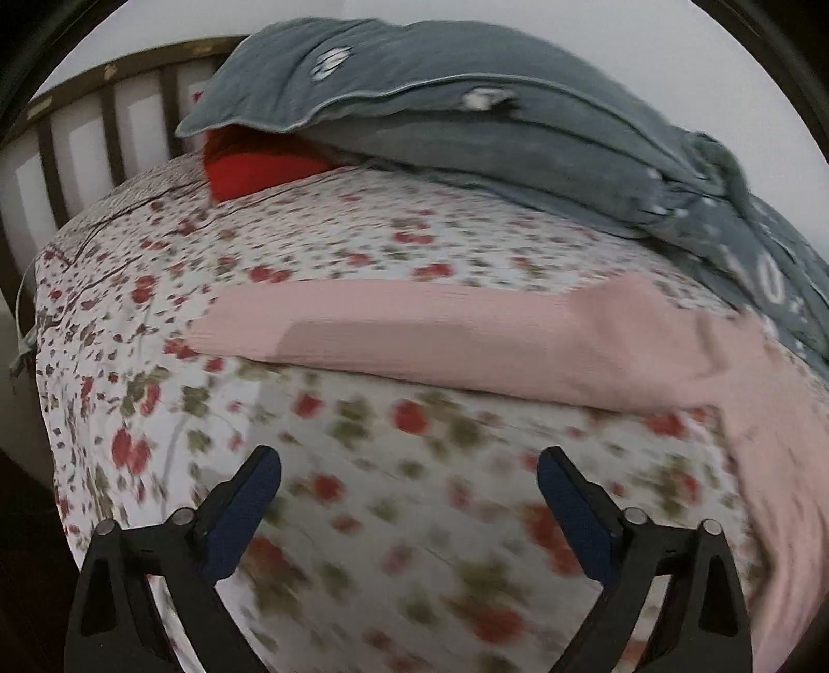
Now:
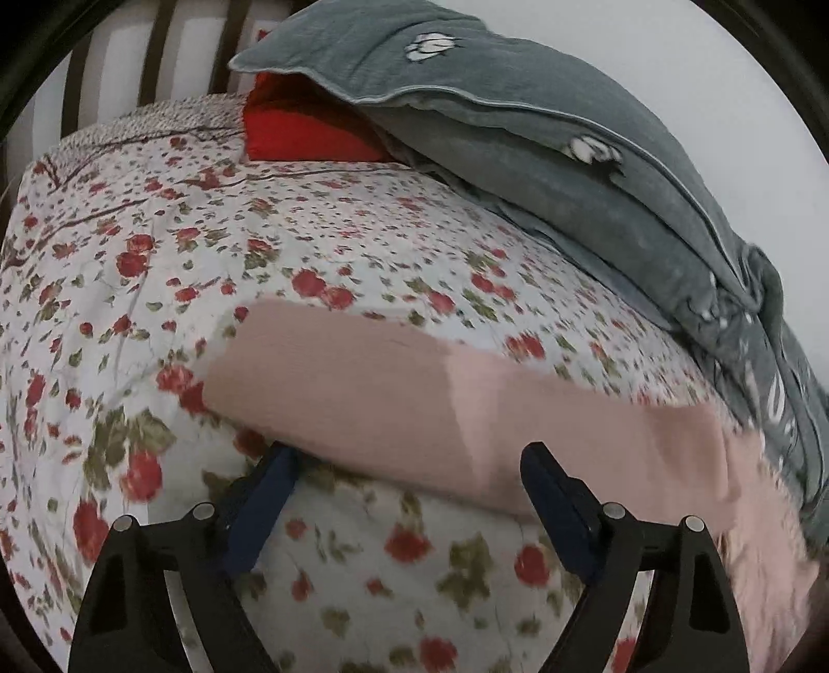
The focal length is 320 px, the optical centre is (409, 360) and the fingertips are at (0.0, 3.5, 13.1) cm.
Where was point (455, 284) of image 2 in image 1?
[375, 245]
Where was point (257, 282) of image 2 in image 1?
[224, 281]
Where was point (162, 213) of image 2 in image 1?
[156, 259]
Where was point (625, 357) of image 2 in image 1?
[557, 263]
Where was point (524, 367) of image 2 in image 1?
[421, 284]
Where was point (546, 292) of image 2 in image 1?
[469, 229]
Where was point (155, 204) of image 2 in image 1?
[150, 255]
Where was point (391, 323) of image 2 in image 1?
[316, 280]
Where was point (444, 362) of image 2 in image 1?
[346, 292]
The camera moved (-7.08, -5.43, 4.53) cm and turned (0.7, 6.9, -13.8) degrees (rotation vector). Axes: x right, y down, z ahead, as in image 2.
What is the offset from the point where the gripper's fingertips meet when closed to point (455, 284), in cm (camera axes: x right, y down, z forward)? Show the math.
Same point in image 1: (375, 245)
Lens distortion: small
Corrected for the turn = (375, 245) rotated by (-0.7, -6.9, 13.8) degrees = (365, 238)
Shift in x = 365 − 455 = -90 px
Pixels from centre = 365 − 409 = -44 px
Depth = (focal length × move right − pixels from centre × move ahead) ÷ shift = (320 × (-7.08) − (-44) × 4.53) ÷ (-90) = (-2265.6 − (-199.32)) ÷ (-90) = -2066.28 ÷ (-90) = 23.0 cm
Right of the camera ≈ 3.4 cm
Down from the camera ≈ -5.6 cm
From the fingertips = (right, down, depth) − fingertips = (3.4, -5.6, 23.0) − (0.0, 3.5, 13.1) = (3.4, -9.1, 9.9) cm
Between the fingers? no
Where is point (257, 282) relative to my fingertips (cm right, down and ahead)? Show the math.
Same point in image 1: (224, 281)
Lens distortion: too large to triangulate
Depth by eye ≈ 15.6 cm
Right of the camera ≈ -8.2 cm
Down from the camera ≈ -4.2 cm
From the fingertips = (right, down, depth) − fingertips = (-8.2, -4.2, 15.6) − (0.0, 3.5, 13.1) = (-8.2, -7.7, 2.5) cm
Between the fingers? no
